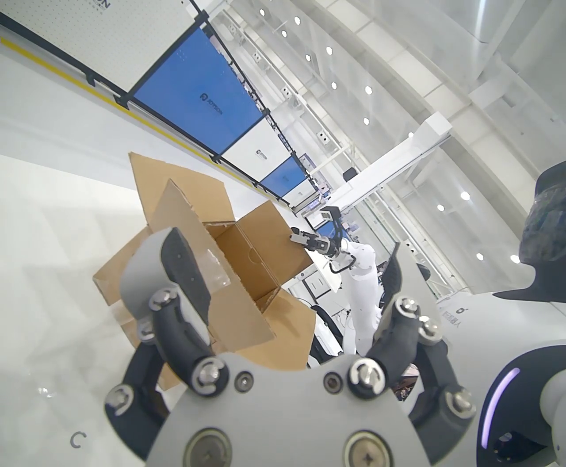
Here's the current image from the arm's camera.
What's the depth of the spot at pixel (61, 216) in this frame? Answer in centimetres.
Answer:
37 cm
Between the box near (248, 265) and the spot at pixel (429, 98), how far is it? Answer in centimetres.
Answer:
552 cm
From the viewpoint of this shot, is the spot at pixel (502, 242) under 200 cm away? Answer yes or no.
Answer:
no
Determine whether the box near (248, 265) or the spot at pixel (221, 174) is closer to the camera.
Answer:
the box near (248, 265)
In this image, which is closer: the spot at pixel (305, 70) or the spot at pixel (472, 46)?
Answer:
the spot at pixel (472, 46)
